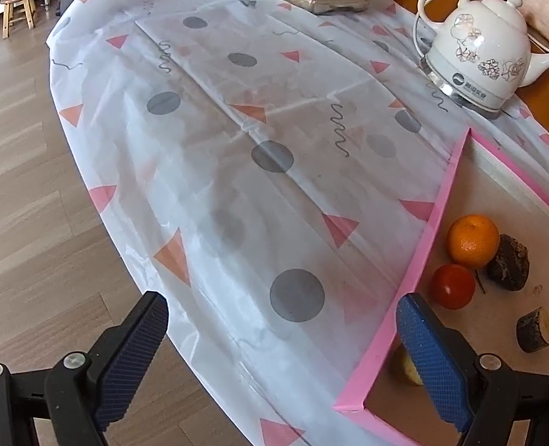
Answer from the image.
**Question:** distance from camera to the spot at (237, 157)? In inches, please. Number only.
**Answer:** 8.5

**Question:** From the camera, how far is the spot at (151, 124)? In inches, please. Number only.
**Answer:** 8.6

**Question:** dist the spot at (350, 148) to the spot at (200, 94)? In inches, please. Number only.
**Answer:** 5.3

